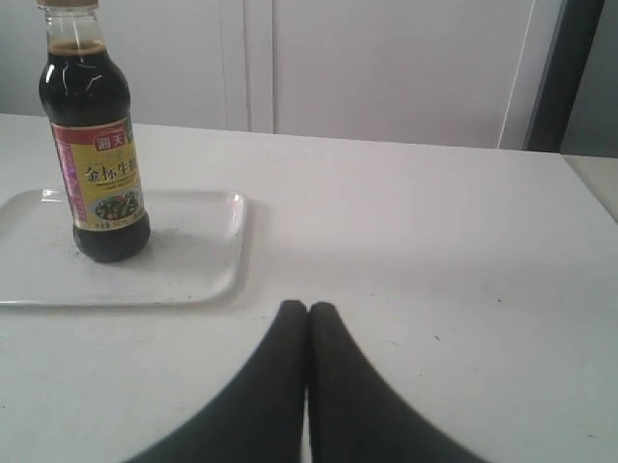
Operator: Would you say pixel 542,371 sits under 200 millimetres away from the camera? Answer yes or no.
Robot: no
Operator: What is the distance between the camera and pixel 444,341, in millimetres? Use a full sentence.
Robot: Relative to the camera, pixel 444,341 sits at a depth of 366 millimetres.
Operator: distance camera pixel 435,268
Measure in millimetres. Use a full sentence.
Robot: The camera is separated from pixel 435,268 by 447 millimetres.
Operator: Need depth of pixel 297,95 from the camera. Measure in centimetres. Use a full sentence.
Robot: The distance between the lens and pixel 297,95 is 114.8 centimetres.
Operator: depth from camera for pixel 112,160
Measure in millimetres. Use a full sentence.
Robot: The range from the camera to pixel 112,160 is 396 millimetres.
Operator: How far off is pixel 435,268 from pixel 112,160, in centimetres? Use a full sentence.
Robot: The segment joining pixel 112,160 and pixel 435,268 has a length of 30.2 centimetres.
